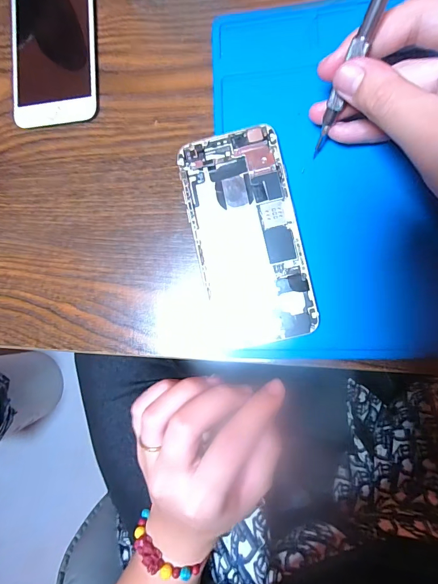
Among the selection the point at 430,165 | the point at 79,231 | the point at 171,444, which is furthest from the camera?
the point at 79,231

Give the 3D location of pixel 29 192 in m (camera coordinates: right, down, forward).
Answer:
(-0.139, -0.074, 0.257)

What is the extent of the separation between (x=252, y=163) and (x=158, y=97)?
8.6cm

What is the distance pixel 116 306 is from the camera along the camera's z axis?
244 mm

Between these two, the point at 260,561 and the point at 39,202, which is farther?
the point at 260,561

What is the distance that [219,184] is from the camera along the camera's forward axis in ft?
0.742

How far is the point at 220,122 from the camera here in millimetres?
230

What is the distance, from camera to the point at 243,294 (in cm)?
22.0

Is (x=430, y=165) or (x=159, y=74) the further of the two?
(x=159, y=74)

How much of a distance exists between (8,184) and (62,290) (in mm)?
91

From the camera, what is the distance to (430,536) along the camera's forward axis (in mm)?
296

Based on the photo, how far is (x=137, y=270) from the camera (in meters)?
0.243

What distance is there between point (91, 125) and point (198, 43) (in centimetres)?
9.4

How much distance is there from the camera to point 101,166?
0.249 meters

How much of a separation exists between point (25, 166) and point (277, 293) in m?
0.209

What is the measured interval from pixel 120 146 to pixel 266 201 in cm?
11.3

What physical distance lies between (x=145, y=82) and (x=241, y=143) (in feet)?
0.283

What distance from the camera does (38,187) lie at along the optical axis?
0.257 m

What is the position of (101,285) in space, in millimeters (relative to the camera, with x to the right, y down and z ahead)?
(-83, -5, 248)

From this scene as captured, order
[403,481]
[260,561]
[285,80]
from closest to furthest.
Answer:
[285,80], [260,561], [403,481]

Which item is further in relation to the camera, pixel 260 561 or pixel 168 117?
pixel 260 561

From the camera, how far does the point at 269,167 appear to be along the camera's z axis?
217mm

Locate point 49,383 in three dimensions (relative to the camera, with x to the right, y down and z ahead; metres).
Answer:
(-0.490, 0.263, 1.026)
